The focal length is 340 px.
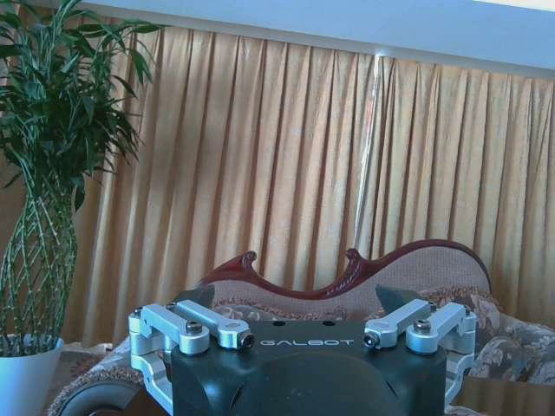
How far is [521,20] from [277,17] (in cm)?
131.3

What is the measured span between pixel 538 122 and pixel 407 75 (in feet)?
3.509

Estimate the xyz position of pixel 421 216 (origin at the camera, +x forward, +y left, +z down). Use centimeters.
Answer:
(249.9, -105.1, 2.7)

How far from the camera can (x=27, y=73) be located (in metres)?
1.557

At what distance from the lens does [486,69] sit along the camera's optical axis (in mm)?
2519

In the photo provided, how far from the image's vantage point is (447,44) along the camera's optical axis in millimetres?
2111

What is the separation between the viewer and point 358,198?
95.82 inches

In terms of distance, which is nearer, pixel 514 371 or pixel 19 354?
pixel 514 371

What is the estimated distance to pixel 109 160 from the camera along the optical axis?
2.285 m

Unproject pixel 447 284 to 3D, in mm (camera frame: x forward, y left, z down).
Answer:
(1806, -900, 384)

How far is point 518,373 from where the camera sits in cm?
123.5

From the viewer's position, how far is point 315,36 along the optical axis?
2.332 metres

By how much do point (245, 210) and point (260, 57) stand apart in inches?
43.14

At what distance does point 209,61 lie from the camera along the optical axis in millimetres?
2411

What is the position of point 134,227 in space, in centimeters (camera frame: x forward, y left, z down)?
(234.7, 98.8, 10.3)

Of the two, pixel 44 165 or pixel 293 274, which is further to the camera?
pixel 293 274

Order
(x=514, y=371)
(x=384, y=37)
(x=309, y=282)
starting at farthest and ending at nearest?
1. (x=309, y=282)
2. (x=384, y=37)
3. (x=514, y=371)

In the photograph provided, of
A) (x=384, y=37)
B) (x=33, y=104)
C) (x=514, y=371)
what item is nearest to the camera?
(x=514, y=371)

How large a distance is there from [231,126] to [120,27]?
0.898 meters

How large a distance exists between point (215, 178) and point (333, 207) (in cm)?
85.4

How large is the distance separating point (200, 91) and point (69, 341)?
195.5 centimetres

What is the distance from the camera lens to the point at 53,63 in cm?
168.0

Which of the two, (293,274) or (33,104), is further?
(293,274)
